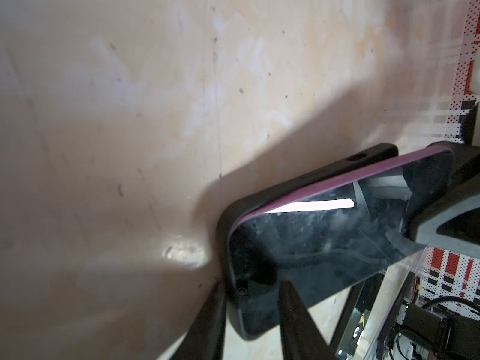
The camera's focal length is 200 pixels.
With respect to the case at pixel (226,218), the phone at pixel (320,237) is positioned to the right in the frame.
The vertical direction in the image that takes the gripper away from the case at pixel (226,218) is down.
